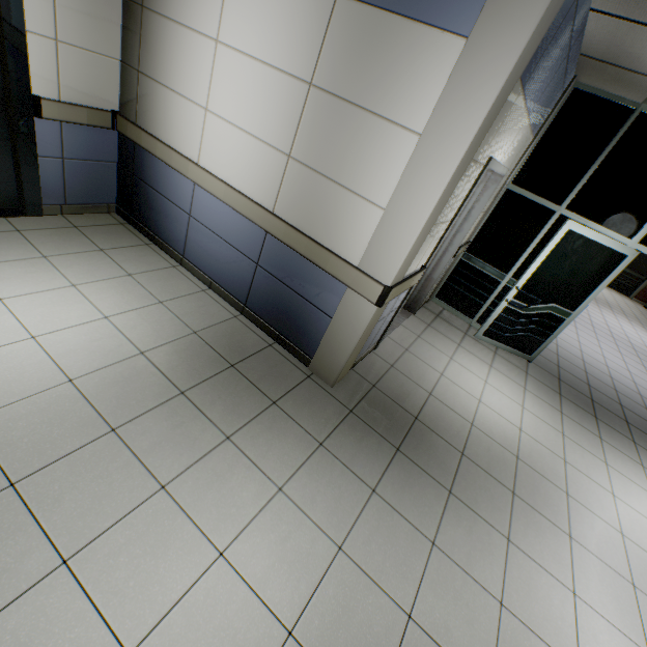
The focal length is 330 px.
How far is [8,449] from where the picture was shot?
1.79 m

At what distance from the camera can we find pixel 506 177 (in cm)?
446

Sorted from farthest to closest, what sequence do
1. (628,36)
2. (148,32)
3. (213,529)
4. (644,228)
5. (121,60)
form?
(644,228) > (121,60) > (148,32) > (628,36) > (213,529)

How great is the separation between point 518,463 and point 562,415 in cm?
161

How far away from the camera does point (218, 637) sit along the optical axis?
5.02 ft

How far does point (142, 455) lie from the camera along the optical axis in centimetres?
202

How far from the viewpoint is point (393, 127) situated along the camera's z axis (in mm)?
2171

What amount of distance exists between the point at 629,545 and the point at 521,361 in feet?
8.62

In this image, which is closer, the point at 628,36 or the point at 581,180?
the point at 628,36

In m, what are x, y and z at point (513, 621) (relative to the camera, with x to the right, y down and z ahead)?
(1.18, 1.85, 2.07)

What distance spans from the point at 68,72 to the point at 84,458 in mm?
3470

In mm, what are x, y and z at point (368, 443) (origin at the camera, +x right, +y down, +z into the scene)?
(372, 993, 2758)

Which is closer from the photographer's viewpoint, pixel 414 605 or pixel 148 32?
pixel 414 605

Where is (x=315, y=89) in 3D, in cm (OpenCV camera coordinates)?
(-6, -167, 237)

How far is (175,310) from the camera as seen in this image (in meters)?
3.15

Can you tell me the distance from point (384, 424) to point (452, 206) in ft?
6.46

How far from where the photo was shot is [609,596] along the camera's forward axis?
246 centimetres

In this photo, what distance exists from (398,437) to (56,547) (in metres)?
2.37

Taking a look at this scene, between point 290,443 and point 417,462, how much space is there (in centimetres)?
111

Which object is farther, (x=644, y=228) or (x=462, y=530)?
(x=644, y=228)

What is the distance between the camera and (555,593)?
2.32m

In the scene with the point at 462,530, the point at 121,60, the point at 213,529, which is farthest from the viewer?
the point at 121,60

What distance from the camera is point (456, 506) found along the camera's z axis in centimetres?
259
